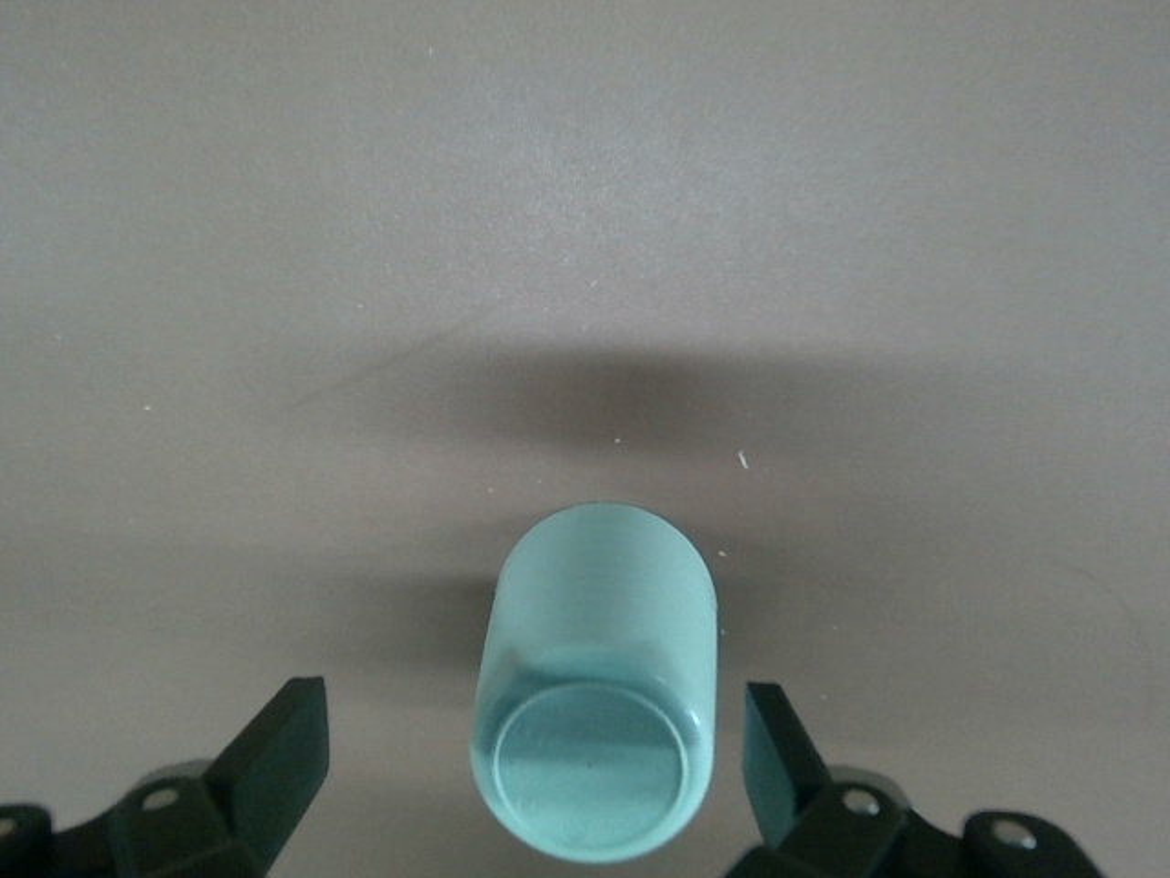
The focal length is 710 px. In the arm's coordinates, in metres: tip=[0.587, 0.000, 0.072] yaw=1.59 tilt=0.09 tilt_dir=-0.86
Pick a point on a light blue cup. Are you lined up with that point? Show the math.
Light blue cup: at (595, 695)
Where the gripper would land: (543, 699)
Gap right in the picture ≈ 0.013 m
Gap up in the picture ≈ 0.009 m
Picture right, in the arm's axes = (cos(yaw), sin(yaw)) = (cos(1.59), sin(1.59)) = (-0.019, 1.000)
Picture up, in the arm's axes = (-sin(yaw), cos(yaw)) = (-1.000, -0.019)
Move = gap right × picture right + gap up × picture up = 0.013 × (-0.019, 1.000) + 0.009 × (-1.000, -0.019) = (-0.009, 0.013) m
New position = tip + move = (0.587, 0.000) + (-0.009, 0.013) = (0.578, 0.013) m
Distance to move = √((-0.009)² + 0.013²) = 0.016 m
Lined up (within 0.02 m)? 0.016 < 0.02, so yes
